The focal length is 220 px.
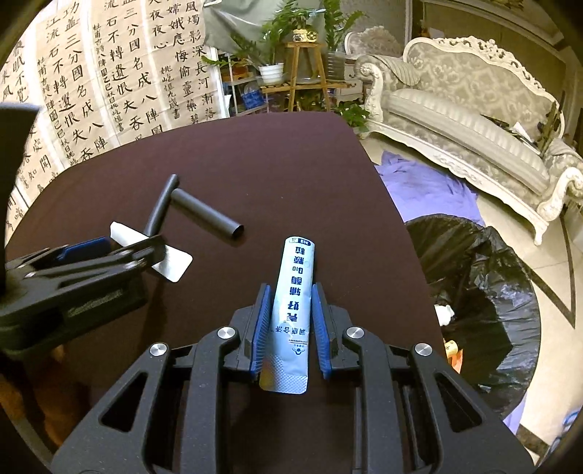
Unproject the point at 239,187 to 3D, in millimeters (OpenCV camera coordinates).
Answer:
(-50, -45, 202)

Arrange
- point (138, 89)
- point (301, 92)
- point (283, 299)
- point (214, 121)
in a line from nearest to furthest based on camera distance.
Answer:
1. point (283, 299)
2. point (214, 121)
3. point (138, 89)
4. point (301, 92)

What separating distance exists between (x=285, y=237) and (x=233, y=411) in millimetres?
117

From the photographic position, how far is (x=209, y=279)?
13.7 centimetres

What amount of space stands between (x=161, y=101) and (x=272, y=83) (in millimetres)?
652

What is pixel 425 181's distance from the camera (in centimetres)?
120.5

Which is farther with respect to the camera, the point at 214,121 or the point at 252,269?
the point at 214,121

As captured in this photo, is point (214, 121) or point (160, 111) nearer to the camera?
point (214, 121)

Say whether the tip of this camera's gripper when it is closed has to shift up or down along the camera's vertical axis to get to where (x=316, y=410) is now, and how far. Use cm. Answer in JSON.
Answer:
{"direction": "down", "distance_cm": 4.8}

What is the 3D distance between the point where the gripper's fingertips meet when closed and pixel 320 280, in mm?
19

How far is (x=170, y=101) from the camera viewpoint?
86.1 centimetres

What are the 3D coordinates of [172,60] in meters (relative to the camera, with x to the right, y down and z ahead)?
(-0.585, -0.852, 0.723)

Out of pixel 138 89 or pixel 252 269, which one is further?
pixel 138 89

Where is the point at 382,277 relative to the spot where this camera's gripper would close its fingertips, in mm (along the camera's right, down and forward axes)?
(56, -10, 4)

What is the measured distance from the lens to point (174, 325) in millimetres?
115

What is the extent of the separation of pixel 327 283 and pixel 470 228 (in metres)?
0.260

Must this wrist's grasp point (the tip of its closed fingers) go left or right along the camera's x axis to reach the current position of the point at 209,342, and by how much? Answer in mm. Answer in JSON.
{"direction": "left", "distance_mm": 31}

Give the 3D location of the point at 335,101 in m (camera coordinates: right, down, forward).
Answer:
(0.454, -1.442, 2.071)

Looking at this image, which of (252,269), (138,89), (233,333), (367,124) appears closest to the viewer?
(233,333)

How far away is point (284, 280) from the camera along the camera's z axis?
0.395 feet

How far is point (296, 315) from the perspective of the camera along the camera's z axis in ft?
0.357

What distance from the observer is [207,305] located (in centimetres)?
12.5

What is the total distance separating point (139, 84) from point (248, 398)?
47.95 inches

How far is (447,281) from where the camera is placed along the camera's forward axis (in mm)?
296

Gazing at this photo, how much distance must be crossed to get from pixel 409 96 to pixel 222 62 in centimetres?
117.4

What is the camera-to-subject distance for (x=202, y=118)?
104.3 cm

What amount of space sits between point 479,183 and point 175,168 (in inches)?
62.77
